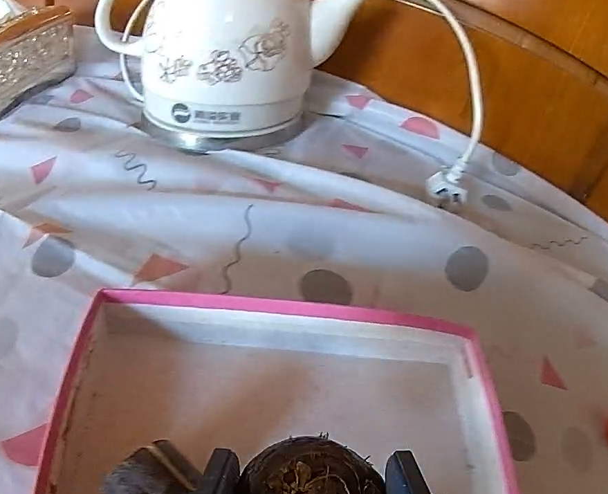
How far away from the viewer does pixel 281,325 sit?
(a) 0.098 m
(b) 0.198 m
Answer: (b)
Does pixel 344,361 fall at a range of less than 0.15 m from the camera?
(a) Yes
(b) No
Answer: (b)
